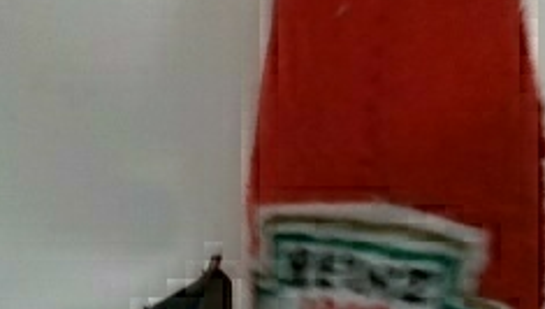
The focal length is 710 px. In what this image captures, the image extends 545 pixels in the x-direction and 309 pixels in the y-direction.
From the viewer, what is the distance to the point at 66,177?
0.585 ft

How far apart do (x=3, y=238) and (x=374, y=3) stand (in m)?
0.106

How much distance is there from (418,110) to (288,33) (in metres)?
0.035

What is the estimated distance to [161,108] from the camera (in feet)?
0.593

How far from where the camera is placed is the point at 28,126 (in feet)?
0.593

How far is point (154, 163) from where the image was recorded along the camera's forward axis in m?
0.179

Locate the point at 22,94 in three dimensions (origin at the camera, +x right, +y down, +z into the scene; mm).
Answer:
(-64, -15, 182)

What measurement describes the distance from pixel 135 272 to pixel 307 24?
0.239ft

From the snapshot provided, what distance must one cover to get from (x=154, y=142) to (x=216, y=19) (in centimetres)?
3.6

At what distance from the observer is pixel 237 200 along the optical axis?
17.8 cm

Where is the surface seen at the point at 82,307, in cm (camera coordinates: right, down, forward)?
(-4.6, 3.7, 17.3)

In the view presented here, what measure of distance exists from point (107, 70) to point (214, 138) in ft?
0.107

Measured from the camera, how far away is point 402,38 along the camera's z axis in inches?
6.51

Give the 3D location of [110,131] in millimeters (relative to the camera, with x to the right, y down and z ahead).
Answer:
(-41, -6, 180)

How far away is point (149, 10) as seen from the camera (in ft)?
0.606

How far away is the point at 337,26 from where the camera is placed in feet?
0.548

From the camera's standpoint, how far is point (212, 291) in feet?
0.463

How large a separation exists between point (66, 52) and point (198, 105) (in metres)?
0.037
